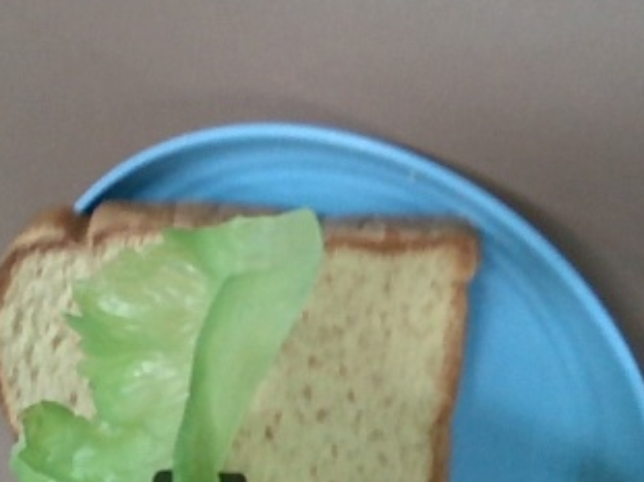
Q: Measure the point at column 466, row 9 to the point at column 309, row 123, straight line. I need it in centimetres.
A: 5.3
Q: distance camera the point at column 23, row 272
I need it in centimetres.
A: 23.5
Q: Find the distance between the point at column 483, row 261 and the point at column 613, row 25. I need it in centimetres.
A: 6.6
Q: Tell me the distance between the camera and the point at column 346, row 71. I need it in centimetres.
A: 22.3
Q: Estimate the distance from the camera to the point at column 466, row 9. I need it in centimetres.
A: 20.8
